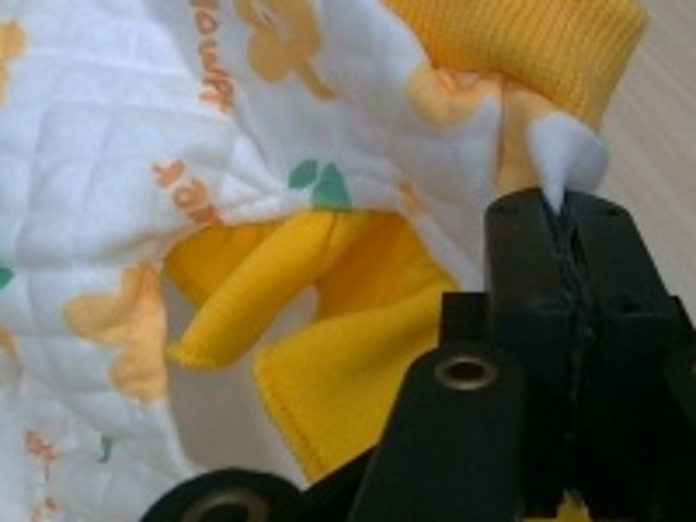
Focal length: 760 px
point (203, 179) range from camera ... 0.122 m.
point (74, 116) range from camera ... 0.129 m.
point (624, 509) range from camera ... 0.077 m.
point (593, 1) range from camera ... 0.087 m.
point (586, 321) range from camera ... 0.076 m.
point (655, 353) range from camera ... 0.071 m.
